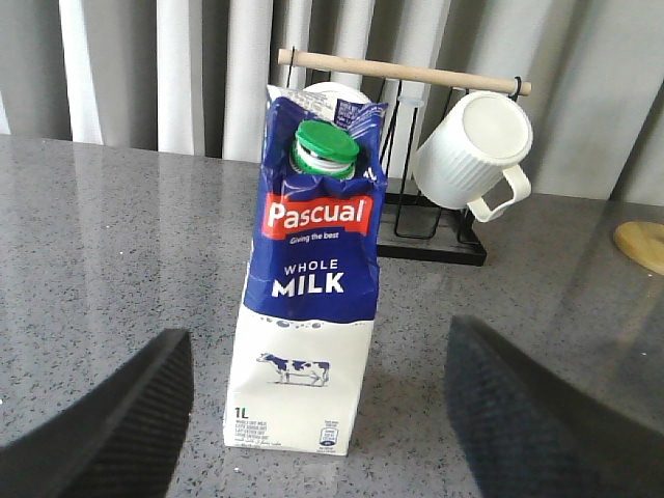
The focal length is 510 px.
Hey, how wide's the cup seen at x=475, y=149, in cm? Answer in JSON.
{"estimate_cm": 10}
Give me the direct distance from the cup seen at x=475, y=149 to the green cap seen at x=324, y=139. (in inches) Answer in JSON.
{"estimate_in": 10}
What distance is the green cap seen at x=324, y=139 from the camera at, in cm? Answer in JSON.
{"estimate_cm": 23}
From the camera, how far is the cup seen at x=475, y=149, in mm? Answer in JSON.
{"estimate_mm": 434}
